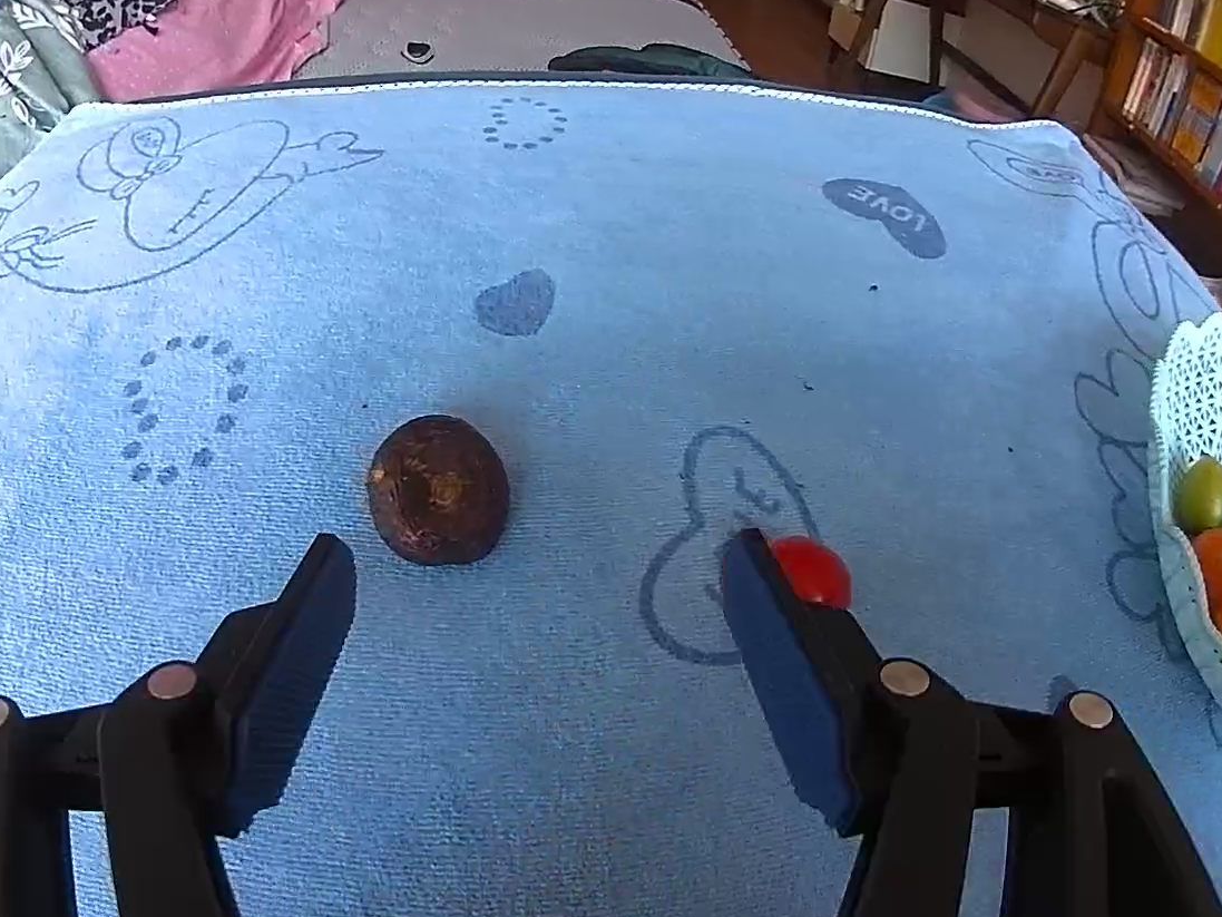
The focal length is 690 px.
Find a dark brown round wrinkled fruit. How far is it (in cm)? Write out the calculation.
Location: (437, 489)
Edge pixels: (438, 416), (438, 566)
Apparent span = 566 - 416 = 150 px
Physical span: about 4.1 cm
Distance from the camera = focal length * physical span / apparent span = 690 * 4.1 / 150 = 18.9 cm
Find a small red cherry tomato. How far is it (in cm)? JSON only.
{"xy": [813, 569], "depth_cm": 16.5}
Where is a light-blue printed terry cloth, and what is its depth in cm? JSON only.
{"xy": [657, 322], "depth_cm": 26.3}
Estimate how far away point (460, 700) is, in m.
0.159
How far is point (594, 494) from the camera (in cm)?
20.7
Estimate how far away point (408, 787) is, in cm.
14.1
